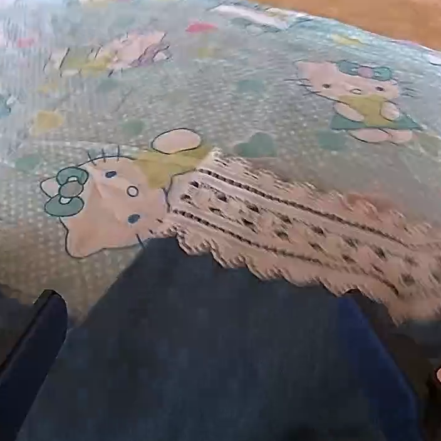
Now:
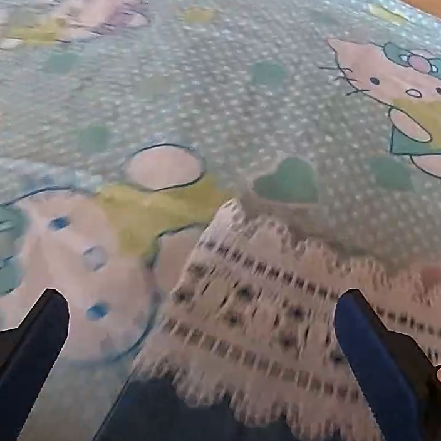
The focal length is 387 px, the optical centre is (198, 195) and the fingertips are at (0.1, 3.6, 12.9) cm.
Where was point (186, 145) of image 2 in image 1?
[192, 128]
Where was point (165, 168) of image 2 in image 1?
[178, 141]
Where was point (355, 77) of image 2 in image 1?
[311, 84]
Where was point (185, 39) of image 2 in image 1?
[194, 67]
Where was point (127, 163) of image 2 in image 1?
[154, 140]
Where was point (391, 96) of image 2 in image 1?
[338, 94]
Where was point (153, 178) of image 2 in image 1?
[170, 147]
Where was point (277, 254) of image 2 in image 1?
[242, 175]
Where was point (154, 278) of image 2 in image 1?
[169, 198]
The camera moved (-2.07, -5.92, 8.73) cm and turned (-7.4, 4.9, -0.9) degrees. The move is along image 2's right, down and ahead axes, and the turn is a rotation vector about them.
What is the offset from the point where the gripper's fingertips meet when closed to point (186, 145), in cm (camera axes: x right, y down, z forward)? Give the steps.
Same point in image 1: (192, 128)
Lens distortion: small
Corrected for the turn = (192, 128) rotated by (7.4, -4.9, 0.9) degrees = (160, 74)
Disparity in y = 74 − 145 = -71 px
Pixels from centre = 74 − 195 = -121 px
Depth = (focal length × move down − pixels from centre × move ahead) / disparity = (387 × (-5.92) − (-121) × 8.73) / (-71) = (-2291.04 − (-1056.33)) / (-71) = -1234.71 / (-71) = 17.4 cm
Right of the camera = (x − centre x) × depth / focal length = (186 − 198) × 17.4 / 387 = -0.5 cm
Down from the camera = (y − centre y) × depth / focal length = (145 − 195) × 17.4 / 387 = -2.2 cm
Offset = (right, down, depth) − fingertips = (-0.5, -2.2, 17.4) − (0.1, 3.6, 12.9) = (-0.6, -5.8, 4.5) cm
Between the fingers? no
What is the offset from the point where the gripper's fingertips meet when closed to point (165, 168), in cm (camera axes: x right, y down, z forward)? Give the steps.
Same point in image 1: (178, 141)
Lens distortion: small
Corrected for the turn = (178, 141) rotated by (7.4, -4.9, 0.9) degrees = (145, 88)
Disparity in y = 88 − 168 = -80 px
Pixels from centre = 88 − 195 = -107 px
Depth = (focal length × move down − pixels from centre × move ahead) / disparity = (387 × (-5.92) − (-107) × 8.73) / (-80) = (-2291.04 − (-934.11)) / (-80) = -1356.93 / (-80) = 17.0 cm
Right of the camera = (x − centre x) × depth / focal length = (165 − 198) × 17.0 / 387 = -1.4 cm
Down from the camera = (y − centre y) × depth / focal length = (168 − 195) × 17.0 / 387 = -1.2 cm
Offset = (right, down, depth) − fingertips = (-1.4, -1.2, 17.0) − (0.1, 3.6, 12.9) = (-1.5, -4.8, 4.1) cm
Between the fingers? no
